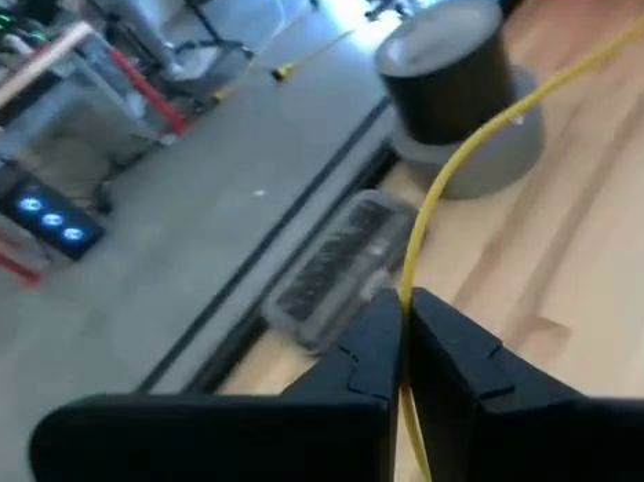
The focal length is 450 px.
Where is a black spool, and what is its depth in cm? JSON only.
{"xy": [441, 59], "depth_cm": 34.8}
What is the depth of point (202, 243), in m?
2.02
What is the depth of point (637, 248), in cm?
31.8
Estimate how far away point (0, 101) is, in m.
2.18
